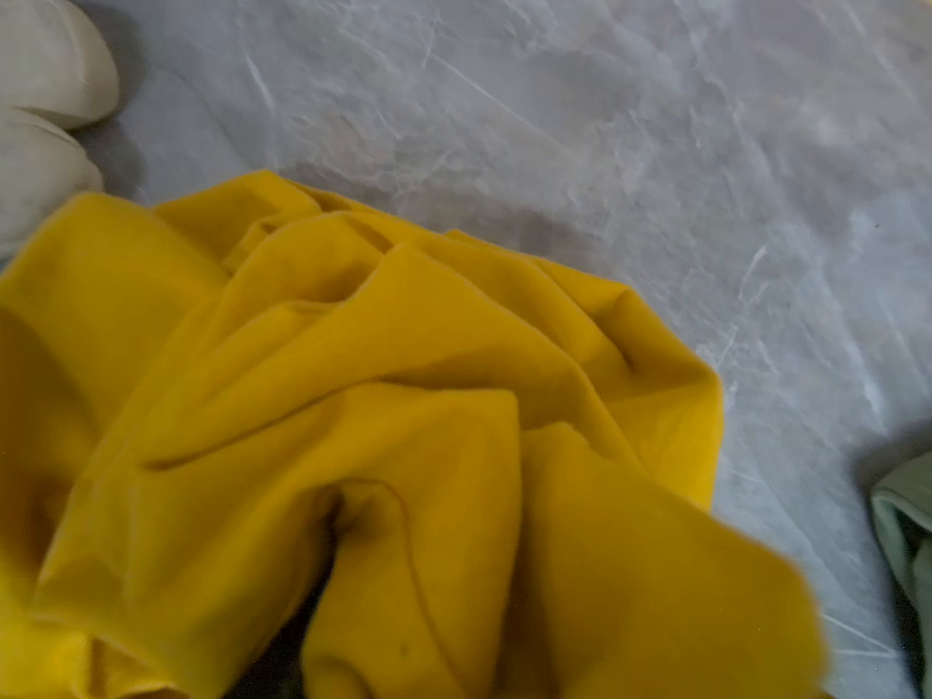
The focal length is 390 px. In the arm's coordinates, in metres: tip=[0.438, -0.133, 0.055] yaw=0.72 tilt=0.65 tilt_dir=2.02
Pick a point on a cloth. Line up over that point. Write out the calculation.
Cloth: pixel (931, 532)
Where the gripper would land: (451, 522)
Offset right in the picture ≈ 0.183 m
Offset up in the picture ≈ -0.008 m
Picture right, in the arm's axes = (cos(yaw), sin(yaw)) = (cos(0.72), sin(0.72)) = (0.752, 0.659)
Picture up, in the arm's axes = (-sin(yaw), cos(yaw)) = (-0.659, 0.752)
Move = offset right × picture right + offset up × picture up = 0.183 × (0.752, 0.659) + (-0.008) × (-0.659, 0.752) = (0.143, 0.115) m
New position = tip + move = (0.438, -0.133) + (0.143, 0.115) = (0.581, -0.018) m
Length of the move = √(0.143² + 0.115²) = 0.184 m
Lined up to begin with (within 0.02 m)? 0.184 ≥ 0.02, so no
